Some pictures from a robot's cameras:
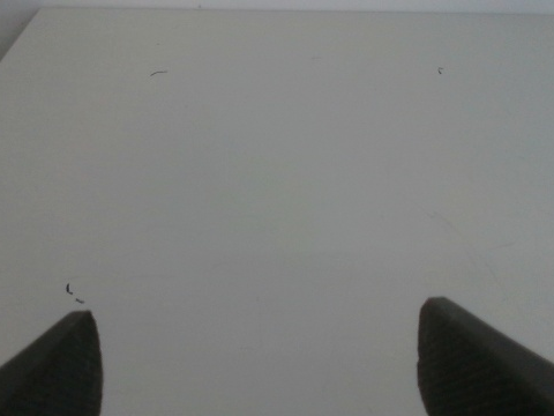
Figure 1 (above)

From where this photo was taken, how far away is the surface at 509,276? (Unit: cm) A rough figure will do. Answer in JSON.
{"estimate_cm": 30}

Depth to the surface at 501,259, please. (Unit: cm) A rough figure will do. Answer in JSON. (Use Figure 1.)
{"estimate_cm": 31}

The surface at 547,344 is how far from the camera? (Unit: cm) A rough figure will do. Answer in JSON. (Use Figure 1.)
{"estimate_cm": 26}

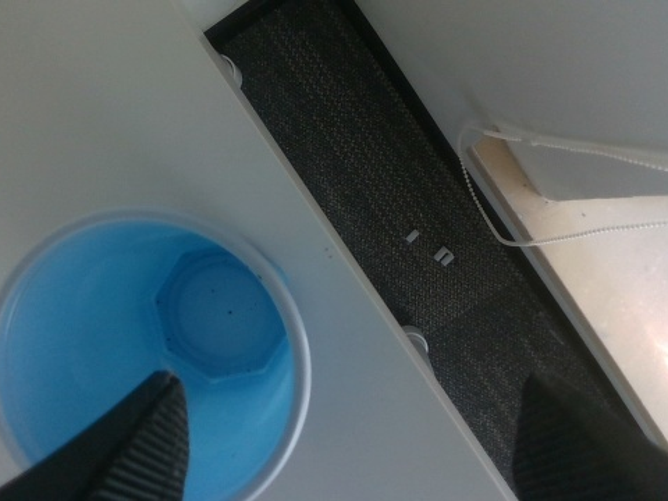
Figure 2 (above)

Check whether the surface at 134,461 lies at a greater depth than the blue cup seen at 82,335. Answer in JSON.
{"estimate": false}

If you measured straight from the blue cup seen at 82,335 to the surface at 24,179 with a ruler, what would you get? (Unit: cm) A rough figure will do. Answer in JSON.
{"estimate_cm": 7}

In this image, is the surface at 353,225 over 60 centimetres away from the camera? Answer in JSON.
{"estimate": true}

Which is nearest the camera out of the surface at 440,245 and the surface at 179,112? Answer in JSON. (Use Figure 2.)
{"estimate": "surface at 179,112"}

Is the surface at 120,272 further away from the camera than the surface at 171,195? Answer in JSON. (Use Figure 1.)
{"estimate": false}

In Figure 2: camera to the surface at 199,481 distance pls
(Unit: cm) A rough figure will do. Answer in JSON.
{"estimate_cm": 18}

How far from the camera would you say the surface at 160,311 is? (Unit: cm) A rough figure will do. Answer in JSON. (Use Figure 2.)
{"estimate_cm": 21}

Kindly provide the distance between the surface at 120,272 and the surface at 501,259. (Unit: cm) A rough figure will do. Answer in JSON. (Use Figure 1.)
{"estimate_cm": 21}

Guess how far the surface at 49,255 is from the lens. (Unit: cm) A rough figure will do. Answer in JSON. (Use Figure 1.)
{"estimate_cm": 29}

